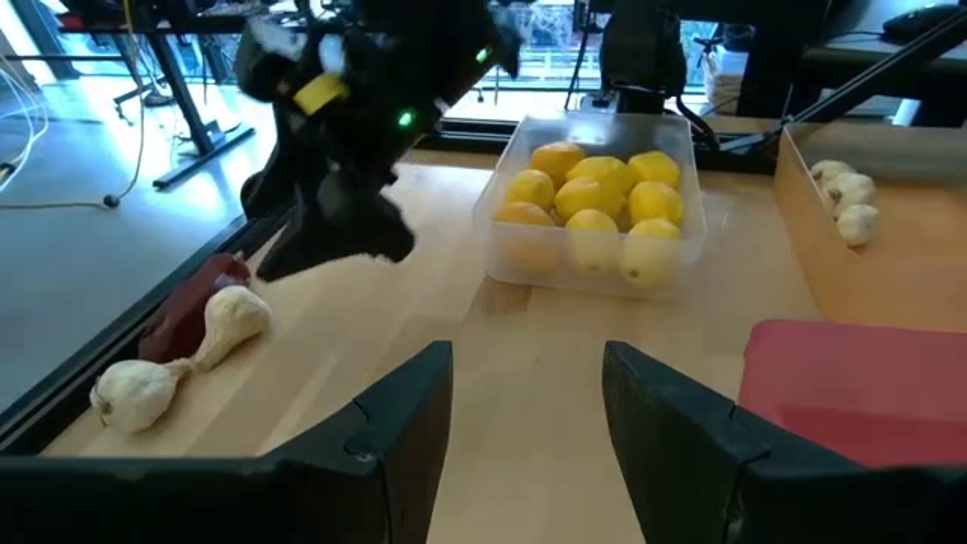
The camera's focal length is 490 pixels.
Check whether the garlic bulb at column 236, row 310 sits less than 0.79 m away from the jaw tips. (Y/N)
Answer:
Y.
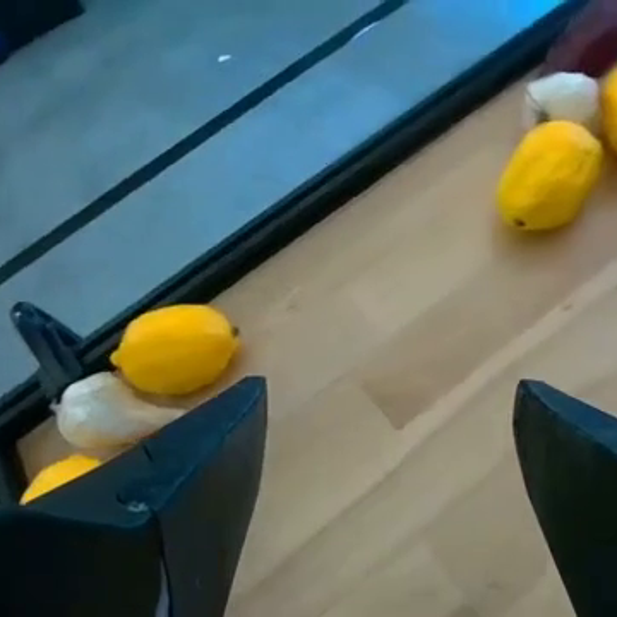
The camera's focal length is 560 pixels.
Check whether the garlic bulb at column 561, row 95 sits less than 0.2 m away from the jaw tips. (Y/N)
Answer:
N.
